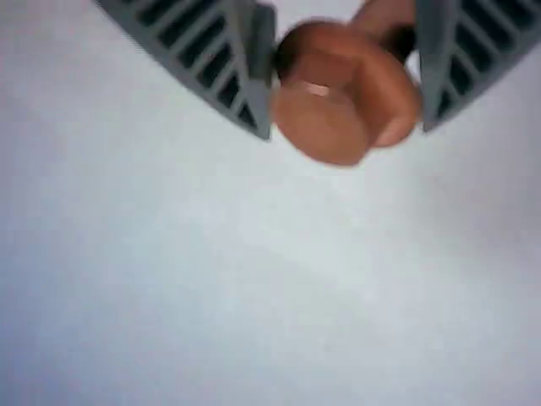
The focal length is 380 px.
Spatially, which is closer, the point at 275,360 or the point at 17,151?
the point at 17,151

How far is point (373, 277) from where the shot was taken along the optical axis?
19.5cm

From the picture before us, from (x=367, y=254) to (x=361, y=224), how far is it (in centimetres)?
1.8

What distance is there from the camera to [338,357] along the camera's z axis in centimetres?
22.1

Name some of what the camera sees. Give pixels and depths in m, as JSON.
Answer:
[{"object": "white sheet", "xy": [254, 296], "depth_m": 0.196}]

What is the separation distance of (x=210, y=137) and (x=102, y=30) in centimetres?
5.3

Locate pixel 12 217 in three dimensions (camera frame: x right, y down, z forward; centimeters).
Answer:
(-11.1, 0.6, 16.5)

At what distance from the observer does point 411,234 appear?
186 mm

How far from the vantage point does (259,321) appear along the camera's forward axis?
8.01 inches

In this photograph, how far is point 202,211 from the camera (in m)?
0.171

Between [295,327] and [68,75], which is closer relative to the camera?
[68,75]

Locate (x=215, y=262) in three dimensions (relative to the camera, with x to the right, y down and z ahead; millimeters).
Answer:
(-27, 29, 184)

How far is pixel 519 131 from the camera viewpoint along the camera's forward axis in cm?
16.6

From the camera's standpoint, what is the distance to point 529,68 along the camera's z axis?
0.154 meters

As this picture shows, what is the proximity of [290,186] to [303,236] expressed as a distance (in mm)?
27

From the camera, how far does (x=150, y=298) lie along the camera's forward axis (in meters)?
0.190

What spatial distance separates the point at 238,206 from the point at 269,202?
0.014m
